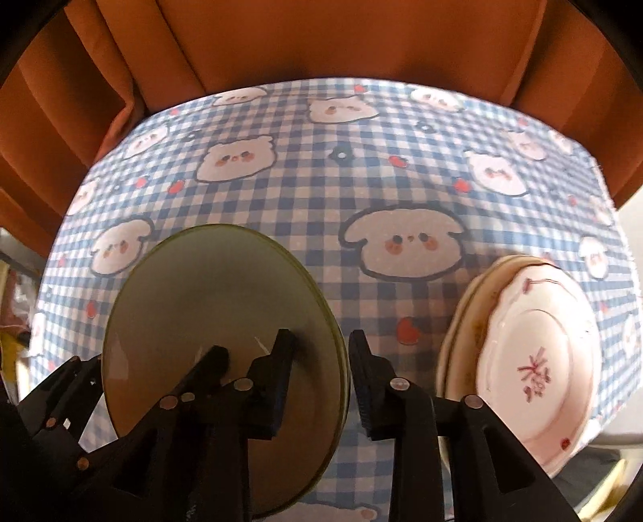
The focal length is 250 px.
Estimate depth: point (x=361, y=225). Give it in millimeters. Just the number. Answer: 213
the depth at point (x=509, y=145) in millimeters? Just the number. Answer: 265
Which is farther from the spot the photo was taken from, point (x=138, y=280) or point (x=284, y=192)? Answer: point (x=284, y=192)
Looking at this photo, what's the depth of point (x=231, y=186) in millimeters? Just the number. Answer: 238
